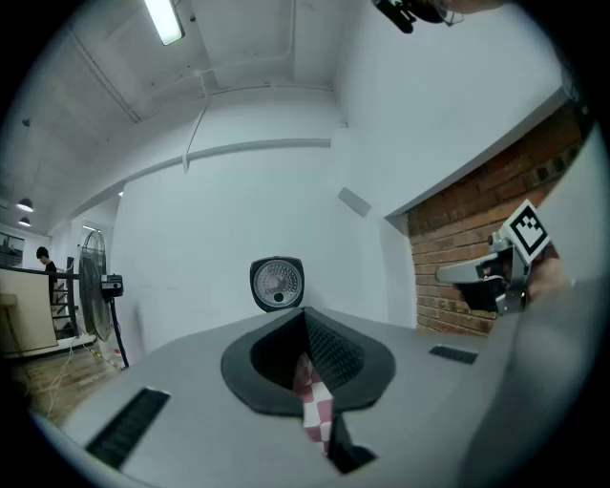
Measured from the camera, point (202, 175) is 94.2 cm away.
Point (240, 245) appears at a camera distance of 88.0 cm.
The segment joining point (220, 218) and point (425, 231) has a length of 126.9 cm.
